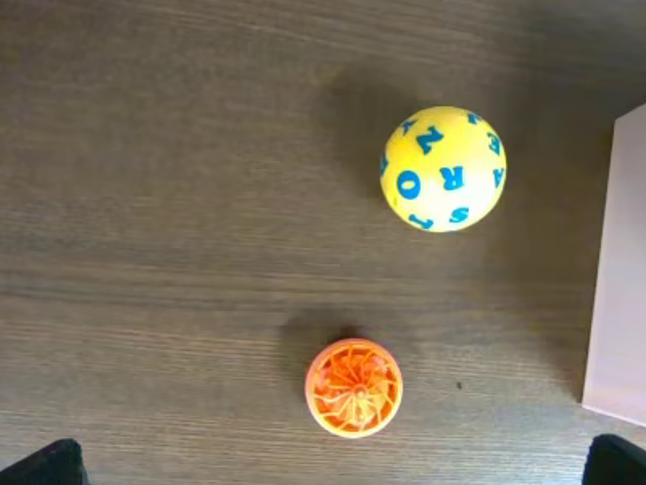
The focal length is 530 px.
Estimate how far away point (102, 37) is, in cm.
29.4
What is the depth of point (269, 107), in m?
0.30
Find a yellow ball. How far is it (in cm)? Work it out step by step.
Position in the image: (442, 169)
Endpoints: (380, 169), (505, 169)
Span in the image = 505 - 380 = 125 px
Actual span: about 6.2 cm
Distance = focal length * actual span / span in the image = 530 * 6.2 / 125 = 26.3 cm
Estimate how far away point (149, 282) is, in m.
0.29
